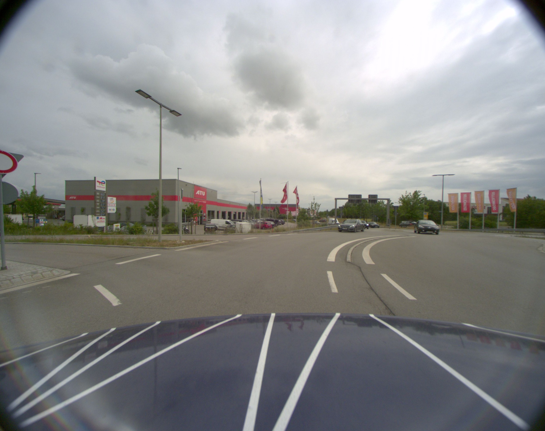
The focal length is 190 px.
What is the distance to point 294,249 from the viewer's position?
980cm

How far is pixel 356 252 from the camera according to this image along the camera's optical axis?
906 centimetres

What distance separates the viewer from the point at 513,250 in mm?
9806

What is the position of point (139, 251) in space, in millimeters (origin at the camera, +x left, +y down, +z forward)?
(6565, 1662, 9396)

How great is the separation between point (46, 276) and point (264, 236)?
41.6ft

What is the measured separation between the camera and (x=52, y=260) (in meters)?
7.67

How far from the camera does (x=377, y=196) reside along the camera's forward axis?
44.3 metres

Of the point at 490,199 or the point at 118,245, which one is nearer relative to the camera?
the point at 118,245

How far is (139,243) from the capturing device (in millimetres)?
11063

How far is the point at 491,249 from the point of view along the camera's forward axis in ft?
34.1

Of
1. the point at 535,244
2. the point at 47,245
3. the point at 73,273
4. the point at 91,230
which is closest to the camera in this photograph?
the point at 73,273

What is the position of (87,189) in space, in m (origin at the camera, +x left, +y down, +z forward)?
(37.74, -5.60, 38.88)

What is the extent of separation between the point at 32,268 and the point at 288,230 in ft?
62.8

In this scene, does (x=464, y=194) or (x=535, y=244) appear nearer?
(x=535, y=244)

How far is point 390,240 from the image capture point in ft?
45.5

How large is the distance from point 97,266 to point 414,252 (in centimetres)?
1304

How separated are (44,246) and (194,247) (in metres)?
10.5

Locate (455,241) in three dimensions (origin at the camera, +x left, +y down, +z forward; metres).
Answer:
(-13.40, 1.76, 14.07)

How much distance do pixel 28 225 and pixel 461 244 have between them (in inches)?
1774

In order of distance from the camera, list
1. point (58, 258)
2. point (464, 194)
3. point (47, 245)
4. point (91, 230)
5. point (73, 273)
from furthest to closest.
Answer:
1. point (464, 194)
2. point (91, 230)
3. point (47, 245)
4. point (58, 258)
5. point (73, 273)

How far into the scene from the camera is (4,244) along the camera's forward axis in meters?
13.3

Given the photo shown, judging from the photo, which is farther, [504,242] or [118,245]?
[504,242]

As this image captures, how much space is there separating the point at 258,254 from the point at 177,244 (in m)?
5.31
